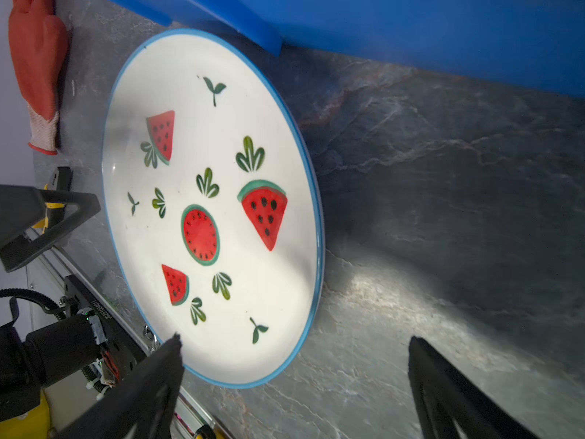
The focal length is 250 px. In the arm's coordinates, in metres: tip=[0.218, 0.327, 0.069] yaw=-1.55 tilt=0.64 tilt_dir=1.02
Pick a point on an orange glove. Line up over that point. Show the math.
Orange glove: at (38, 41)
Spot straight below the gripper: (344, 292)
Error right in the picture ≈ -0.372 m
Error up in the picture ≈ 0.207 m
Picture right, in the arm's axes = (cos(yaw), sin(yaw)) = (cos(-1.55), sin(-1.55)) = (0.021, -1.000)
Picture up, in the arm's axes = (-sin(yaw), cos(yaw)) = (1.000, 0.021)
Move = error right × picture right + error up × picture up = -0.372 × (0.021, -1.000) + 0.207 × (1.000, 0.021) = (0.199, 0.376) m
Goal = tip + move = (0.218, 0.327) + (0.199, 0.376) = (0.417, 0.703) m
Distance to move = √(0.199² + 0.376²) = 0.425 m
Lined up already (within 0.02 m)? 0.425 ≥ 0.02, so no
